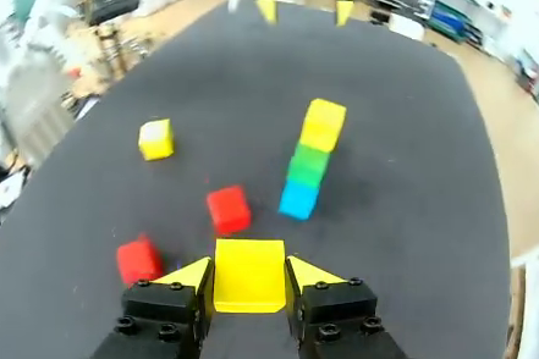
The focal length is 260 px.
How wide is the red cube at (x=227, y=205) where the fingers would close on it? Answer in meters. 0.032 m
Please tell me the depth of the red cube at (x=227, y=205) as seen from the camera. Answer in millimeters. 230 mm
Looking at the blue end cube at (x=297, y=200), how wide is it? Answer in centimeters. 3.1 cm
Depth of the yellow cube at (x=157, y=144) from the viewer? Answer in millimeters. 276 mm
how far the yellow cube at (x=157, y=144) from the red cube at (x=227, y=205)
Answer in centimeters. 11.6 cm
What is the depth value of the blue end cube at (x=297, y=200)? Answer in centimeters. 23.6 cm
